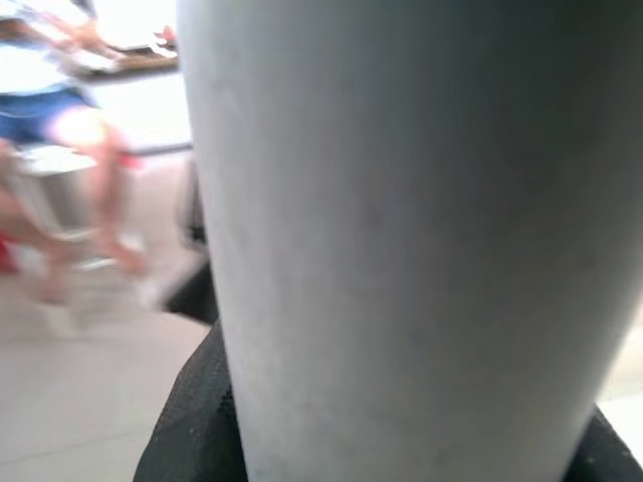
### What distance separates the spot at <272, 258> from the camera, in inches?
2.1 inches.

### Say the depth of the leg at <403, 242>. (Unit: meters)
0.048 meters.

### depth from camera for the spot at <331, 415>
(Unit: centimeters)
6.0 centimeters.

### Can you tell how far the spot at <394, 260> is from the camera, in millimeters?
49 millimeters.

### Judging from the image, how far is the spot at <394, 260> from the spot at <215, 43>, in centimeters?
3.4 centimeters.

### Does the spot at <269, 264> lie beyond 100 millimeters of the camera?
No.

